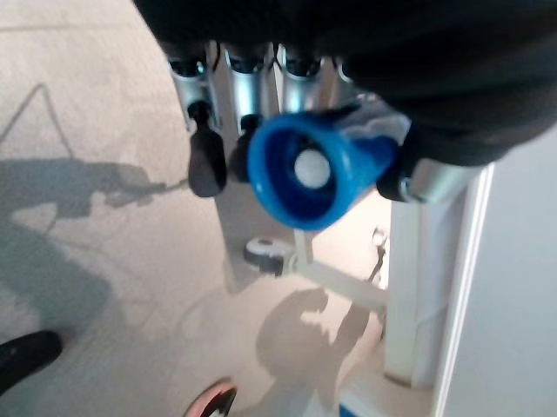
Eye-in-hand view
**Given the spot at pixel (314,198) and the spot at pixel (170,371), return the one closer to the camera.
[A] the spot at pixel (314,198)
[B] the spot at pixel (170,371)**
[A] the spot at pixel (314,198)

**Given the spot at pixel (268,292) and the spot at pixel (239,228), return the one closer to the camera.
[A] the spot at pixel (239,228)
[B] the spot at pixel (268,292)**
[A] the spot at pixel (239,228)

**Given the spot at pixel (249,333) and the spot at pixel (492,388), return the one closer to the camera.
[A] the spot at pixel (249,333)
[B] the spot at pixel (492,388)**
[B] the spot at pixel (492,388)

**Estimate the distance between the camera and the spot at pixel (222,358).
[A] 0.76 m
[B] 1.30 m**
[A] 0.76 m

**I want to know how far the spot at pixel (268,292) is from the spot at pixel (492,388).
[A] 0.62 m
[B] 1.01 m**
[A] 0.62 m

